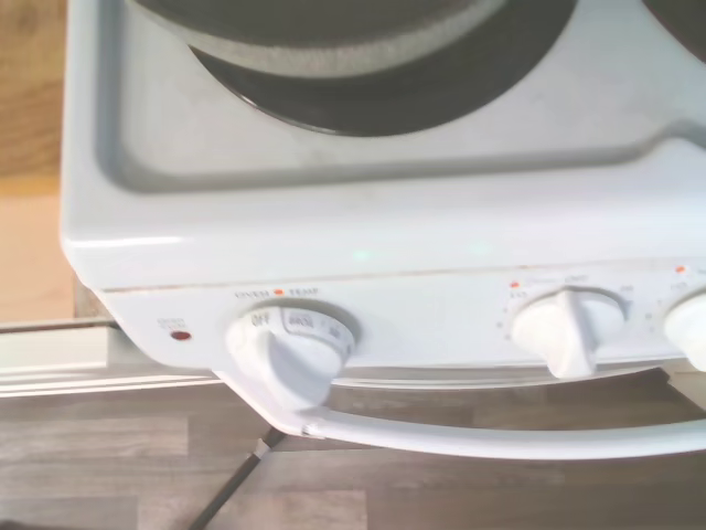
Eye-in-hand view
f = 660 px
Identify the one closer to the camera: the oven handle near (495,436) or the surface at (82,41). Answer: The surface at (82,41)
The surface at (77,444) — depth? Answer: 47.6 in
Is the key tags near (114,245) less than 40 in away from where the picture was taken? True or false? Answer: I can't find the key tags in this picture.
